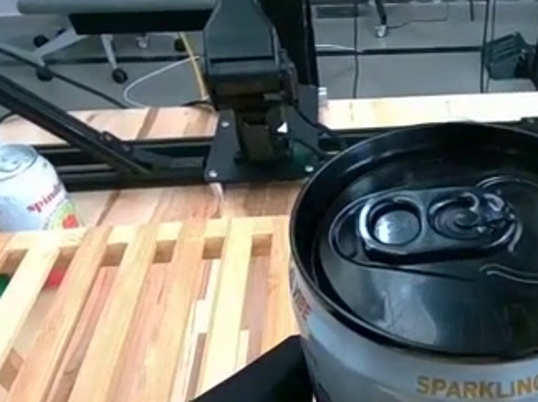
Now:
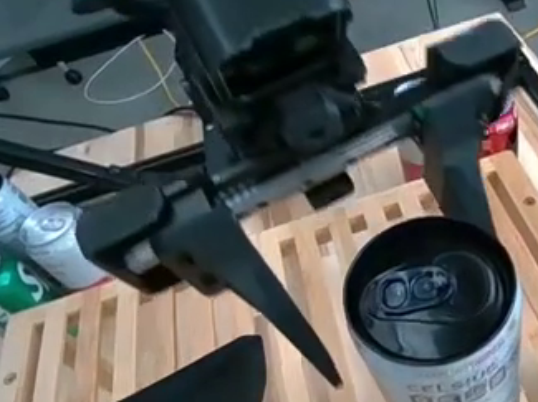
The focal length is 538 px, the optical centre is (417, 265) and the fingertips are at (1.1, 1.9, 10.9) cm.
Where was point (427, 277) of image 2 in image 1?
[465, 205]
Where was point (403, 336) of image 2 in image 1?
[395, 301]
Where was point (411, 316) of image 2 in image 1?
[419, 267]
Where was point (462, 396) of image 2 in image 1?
out of view
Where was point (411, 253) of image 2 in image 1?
[435, 172]
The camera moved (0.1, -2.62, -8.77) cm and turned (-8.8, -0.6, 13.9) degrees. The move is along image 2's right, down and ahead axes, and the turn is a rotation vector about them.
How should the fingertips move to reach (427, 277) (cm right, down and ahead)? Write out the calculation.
Same point in image 1: (465, 205)
Lens distortion: small
Without the rotation = (465, 205) rotated by (8.8, 0.6, -13.9) degrees = (446, 109)
Shift in y = 109 − 277 = -168 px
Pixels from centre = 109 − 265 = -156 px
Depth = (focal length × move down − pixels from centre × move ahead) ÷ shift = (538 × (-2.62) − (-156) × (-8.77)) ÷ (-168) = (-1409.56 − 1368.12) ÷ (-168) = -2777.68 ÷ (-168) = 16.5 cm
Right of the camera = (x − centre x) × depth ÷ focal length = (427 − 417) × 16.5 ÷ 538 = 0.3 cm
Down from the camera = (y − centre y) × depth ÷ focal length = (277 − 265) × 16.5 ÷ 538 = 0.4 cm
Offset = (right, down, depth) − fingertips = (0.3, 0.4, 16.5) − (1.1, 1.9, 10.9) = (-0.8, -1.5, 5.6) cm
If I closed now, would that point be between the fingertips? no
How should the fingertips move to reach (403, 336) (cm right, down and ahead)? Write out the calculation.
Same point in image 1: (395, 301)
Lens distortion: small
Without the rotation = (395, 301) rotated by (8.8, 0.6, -13.9) degrees = (400, 223)
Shift in y = 223 − 336 = -113 px
Pixels from centre = 223 − 265 = -42 px
Depth = (focal length × move down − pixels from centre × move ahead) ÷ shift = (538 × (-2.62) − (-42) × (-8.77)) ÷ (-113) = (-1409.56 − 368.34) ÷ (-113) = -1777.9 ÷ (-113) = 15.7 cm
Right of the camera = (x − centre x) × depth ÷ focal length = (403 − 417) × 15.7 ÷ 538 = -0.4 cm
Down from the camera = (y − centre y) × depth ÷ focal length = (336 − 265) × 15.7 ÷ 538 = 2.1 cm
Offset = (right, down, depth) − fingertips = (-0.4, 2.1, 15.7) − (1.1, 1.9, 10.9) = (-1.5, 0.2, 4.8) cm
If I closed now, would that point be between the fingertips? no
